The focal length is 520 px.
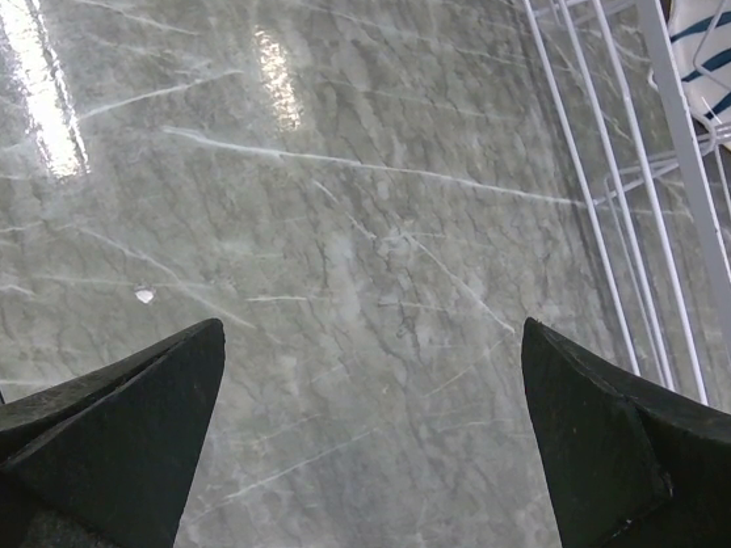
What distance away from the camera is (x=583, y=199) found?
319 mm

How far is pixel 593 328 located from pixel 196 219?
250 millimetres

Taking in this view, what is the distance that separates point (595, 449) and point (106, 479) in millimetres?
87

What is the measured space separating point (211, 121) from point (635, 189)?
0.864 feet

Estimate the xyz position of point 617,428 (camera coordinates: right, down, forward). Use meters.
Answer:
(0.042, 0.026, 0.083)

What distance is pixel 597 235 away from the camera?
1.060 feet

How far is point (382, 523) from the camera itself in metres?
0.302

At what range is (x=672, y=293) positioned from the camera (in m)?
0.343

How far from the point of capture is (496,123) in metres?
0.300

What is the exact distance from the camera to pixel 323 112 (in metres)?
0.273

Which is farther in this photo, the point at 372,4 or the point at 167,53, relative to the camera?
the point at 372,4

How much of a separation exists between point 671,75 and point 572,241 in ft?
0.460

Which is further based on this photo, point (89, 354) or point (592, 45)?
point (592, 45)

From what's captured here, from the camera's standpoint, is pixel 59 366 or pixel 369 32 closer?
pixel 59 366

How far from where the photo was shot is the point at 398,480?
302mm

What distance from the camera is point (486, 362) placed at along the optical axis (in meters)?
0.310

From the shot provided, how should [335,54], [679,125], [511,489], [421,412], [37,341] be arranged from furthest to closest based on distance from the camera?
[511,489] > [421,412] > [335,54] > [37,341] > [679,125]

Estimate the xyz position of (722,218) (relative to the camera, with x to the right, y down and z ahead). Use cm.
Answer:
(25.1, -3.9, 34.9)

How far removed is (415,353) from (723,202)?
9.76 inches

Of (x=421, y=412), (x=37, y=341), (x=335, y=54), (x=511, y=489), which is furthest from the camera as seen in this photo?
(x=511, y=489)

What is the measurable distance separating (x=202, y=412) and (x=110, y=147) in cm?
16.9

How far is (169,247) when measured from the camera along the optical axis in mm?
260

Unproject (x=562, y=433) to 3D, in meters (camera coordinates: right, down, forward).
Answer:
(0.043, 0.035, 0.110)
